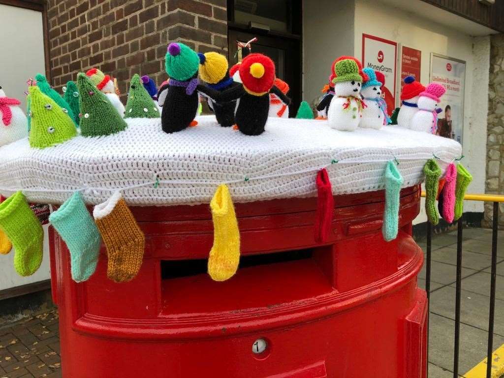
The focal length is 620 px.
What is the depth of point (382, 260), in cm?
105.6
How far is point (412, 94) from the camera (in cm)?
125.7
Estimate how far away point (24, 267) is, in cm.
91.5
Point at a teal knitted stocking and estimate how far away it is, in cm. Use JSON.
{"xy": [78, 236], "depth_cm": 83.2}
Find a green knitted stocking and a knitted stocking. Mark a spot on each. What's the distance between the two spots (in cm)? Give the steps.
Green knitted stocking: pixel (432, 190), depth ~ 101.0 cm
Knitted stocking: pixel (224, 236), depth ~ 81.5 cm
Offset across the image ~ 33.5 cm
Depth offset = 101.0 - 81.5 = 19.5 cm
Straight-line distance = sqrt(offset across the image**2 + depth offset**2) = sqrt(33.5**2 + 19.5**2) = 38.8 cm
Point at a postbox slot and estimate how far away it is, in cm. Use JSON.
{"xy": [247, 281], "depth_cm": 102.8}
